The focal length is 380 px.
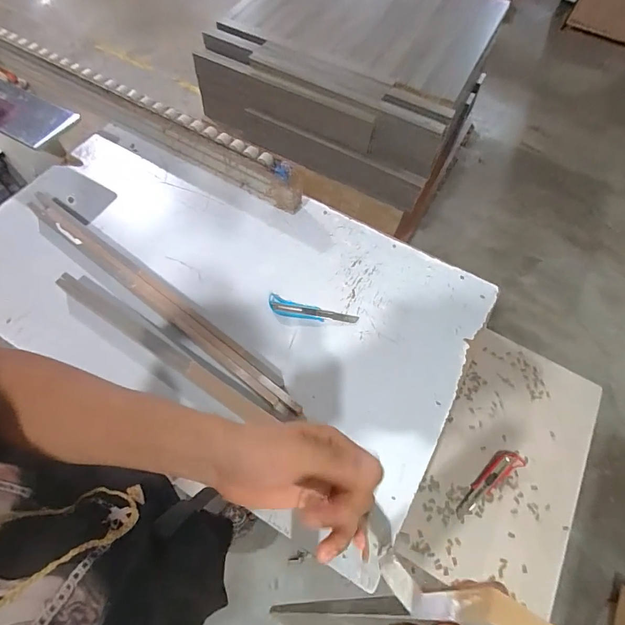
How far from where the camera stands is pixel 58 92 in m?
1.152

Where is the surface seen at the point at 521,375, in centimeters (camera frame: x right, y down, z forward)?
(53.4, 16.1, 96.8)

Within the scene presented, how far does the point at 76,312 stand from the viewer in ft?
2.795

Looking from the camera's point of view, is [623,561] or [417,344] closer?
[417,344]

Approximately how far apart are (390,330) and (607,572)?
4.646 feet

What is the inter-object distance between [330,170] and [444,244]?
0.803 metres

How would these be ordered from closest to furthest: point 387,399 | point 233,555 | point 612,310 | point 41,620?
point 41,620, point 387,399, point 233,555, point 612,310

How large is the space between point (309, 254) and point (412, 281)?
0.263 metres

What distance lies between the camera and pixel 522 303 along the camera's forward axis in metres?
1.925

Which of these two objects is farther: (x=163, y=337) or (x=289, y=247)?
(x=289, y=247)

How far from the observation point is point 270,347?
2.774 ft

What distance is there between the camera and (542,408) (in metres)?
0.927

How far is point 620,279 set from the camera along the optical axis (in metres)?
2.162

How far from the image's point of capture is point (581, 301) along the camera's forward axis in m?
2.035

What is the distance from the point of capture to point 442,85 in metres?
1.609

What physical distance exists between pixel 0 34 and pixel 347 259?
1.208 meters

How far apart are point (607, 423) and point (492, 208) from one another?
1.255 m

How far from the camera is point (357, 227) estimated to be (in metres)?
1.006

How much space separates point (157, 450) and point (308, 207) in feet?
2.676

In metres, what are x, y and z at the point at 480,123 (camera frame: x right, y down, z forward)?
(1.088, -1.227, 2.465)

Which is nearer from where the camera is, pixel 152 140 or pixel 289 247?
pixel 289 247

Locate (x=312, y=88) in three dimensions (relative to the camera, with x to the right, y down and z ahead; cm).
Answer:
(-0.1, -83.6, 141.9)

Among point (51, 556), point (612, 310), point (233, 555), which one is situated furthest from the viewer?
point (612, 310)
